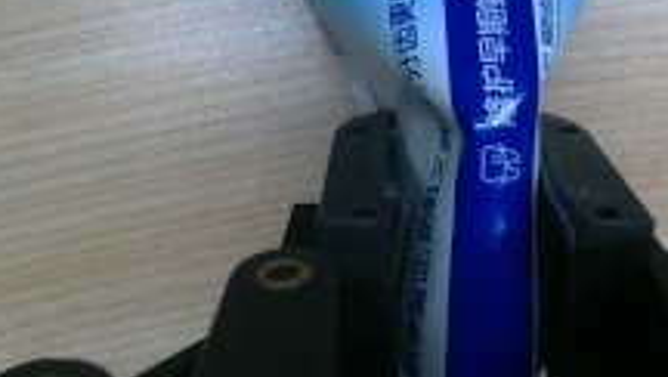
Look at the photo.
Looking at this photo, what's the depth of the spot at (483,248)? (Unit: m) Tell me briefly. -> The spot at (483,248) sits 0.080 meters from the camera.
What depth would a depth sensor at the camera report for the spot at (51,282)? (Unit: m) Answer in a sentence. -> The camera is separated from the spot at (51,282) by 0.130 meters.
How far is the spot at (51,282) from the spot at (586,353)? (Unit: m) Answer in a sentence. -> The estimated distance from the spot at (586,353) to the spot at (51,282) is 0.096 meters.
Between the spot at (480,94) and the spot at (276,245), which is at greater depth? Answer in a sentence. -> Between the spot at (480,94) and the spot at (276,245), the greater distance from the camera belongs to the spot at (276,245).
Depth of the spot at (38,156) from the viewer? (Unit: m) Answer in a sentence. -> In this image, the depth of the spot at (38,156) is roughly 0.131 meters.
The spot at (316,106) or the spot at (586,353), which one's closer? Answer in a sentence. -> Of the spot at (586,353) and the spot at (316,106), the lower depth value goes to the spot at (586,353).
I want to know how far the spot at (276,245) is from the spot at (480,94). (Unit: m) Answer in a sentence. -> The spot at (276,245) and the spot at (480,94) are 0.058 meters apart.
